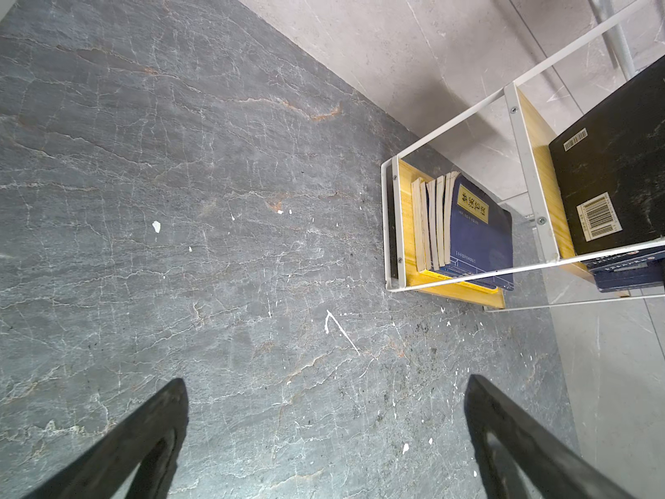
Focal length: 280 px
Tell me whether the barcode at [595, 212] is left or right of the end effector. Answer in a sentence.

From the hand's current position, the barcode at [595, 212] is to the right.

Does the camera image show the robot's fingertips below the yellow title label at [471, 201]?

Yes.

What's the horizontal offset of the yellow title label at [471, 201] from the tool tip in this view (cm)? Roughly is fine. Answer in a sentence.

To line the gripper up with the yellow title label at [471, 201], it needs to move 23 cm to the right.

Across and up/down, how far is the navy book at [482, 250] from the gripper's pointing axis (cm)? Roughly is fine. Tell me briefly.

It's 24 cm to the right and 12 cm down.

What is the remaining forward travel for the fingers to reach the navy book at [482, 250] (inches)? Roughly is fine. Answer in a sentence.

Counting only the direction the gripper points, the navy book at [482, 250] is ahead of the jaw tips by 12 in.

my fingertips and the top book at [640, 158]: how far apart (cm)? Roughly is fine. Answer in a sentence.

From the end effector fingertips to the top book at [640, 158] it is 35 cm.

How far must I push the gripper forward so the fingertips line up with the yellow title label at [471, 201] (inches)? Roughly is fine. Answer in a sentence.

The fingertips would draw level with the yellow title label at [471, 201] after a forward move of 14 in.

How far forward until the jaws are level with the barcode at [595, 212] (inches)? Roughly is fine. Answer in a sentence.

The approach depth from the fingertips to the barcode at [595, 212] is about 8 in.

